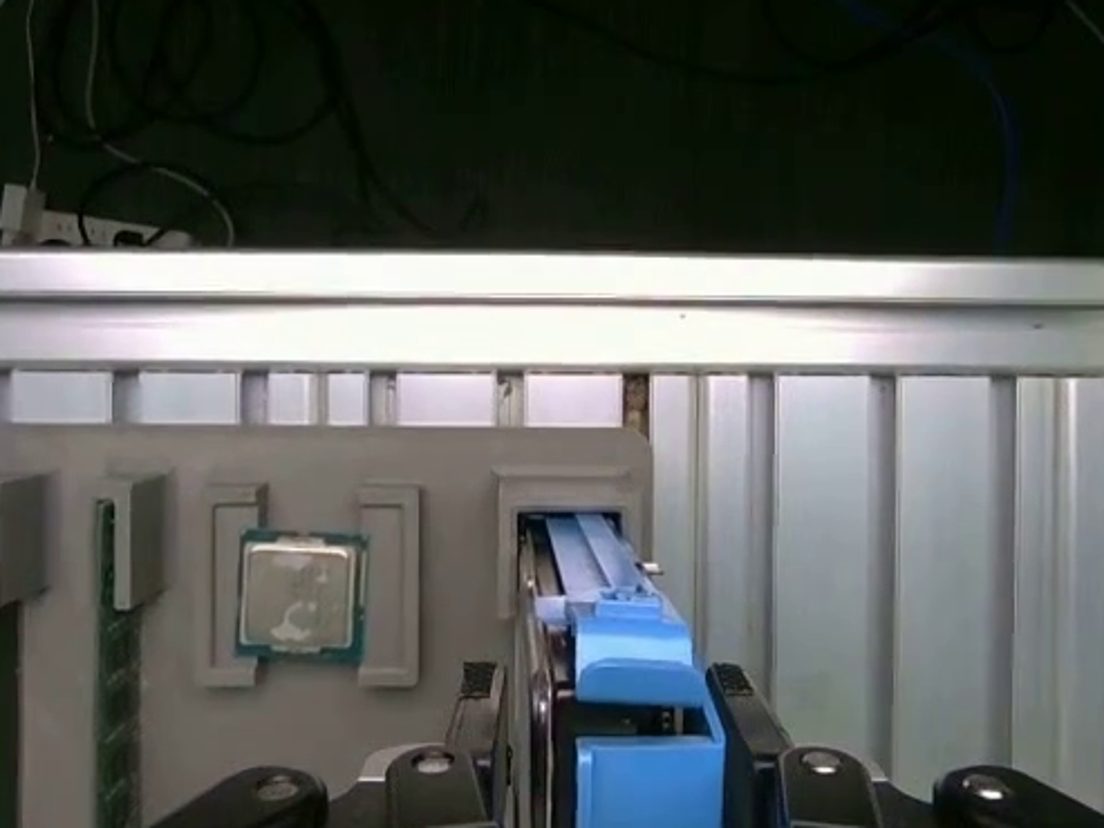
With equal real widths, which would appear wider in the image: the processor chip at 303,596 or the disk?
The disk.

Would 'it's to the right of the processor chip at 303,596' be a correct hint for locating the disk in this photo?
Yes.

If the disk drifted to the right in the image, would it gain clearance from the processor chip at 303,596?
Yes.

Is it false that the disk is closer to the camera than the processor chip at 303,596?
No.

